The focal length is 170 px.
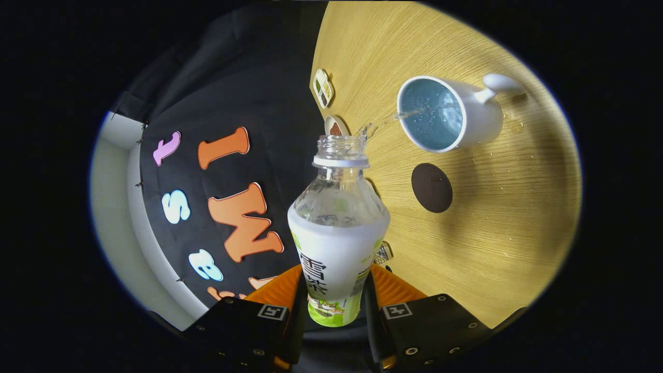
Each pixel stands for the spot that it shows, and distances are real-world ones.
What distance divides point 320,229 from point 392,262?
66.3 cm

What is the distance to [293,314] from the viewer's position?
70 millimetres

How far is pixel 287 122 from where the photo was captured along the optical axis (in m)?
0.733

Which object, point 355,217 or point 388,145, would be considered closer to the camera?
point 355,217

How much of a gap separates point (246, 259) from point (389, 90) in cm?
90.2

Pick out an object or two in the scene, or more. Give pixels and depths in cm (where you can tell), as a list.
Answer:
- thin clear stream [385, 120]
- white mug [450, 111]: 17.0 cm
- clear plastic bottle [336, 222]
- round dark brown coaster [431, 188]: 30.5 cm
- wooden table [492, 232]

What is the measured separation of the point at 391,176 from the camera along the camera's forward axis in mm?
438

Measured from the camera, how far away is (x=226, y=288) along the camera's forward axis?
0.643 m

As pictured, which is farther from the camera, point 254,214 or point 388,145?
point 254,214

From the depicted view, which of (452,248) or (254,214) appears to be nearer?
(452,248)

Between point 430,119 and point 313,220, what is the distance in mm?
218

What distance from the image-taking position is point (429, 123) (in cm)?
18.5

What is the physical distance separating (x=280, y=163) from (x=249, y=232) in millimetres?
383

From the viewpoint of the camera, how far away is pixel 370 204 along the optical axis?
0.288ft

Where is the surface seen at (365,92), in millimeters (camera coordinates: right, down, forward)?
(78, -302, 365)

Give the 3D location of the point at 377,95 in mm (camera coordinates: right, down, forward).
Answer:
(100, -267, 332)

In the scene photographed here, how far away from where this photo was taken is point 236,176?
26.97 inches

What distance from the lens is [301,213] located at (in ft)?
0.282
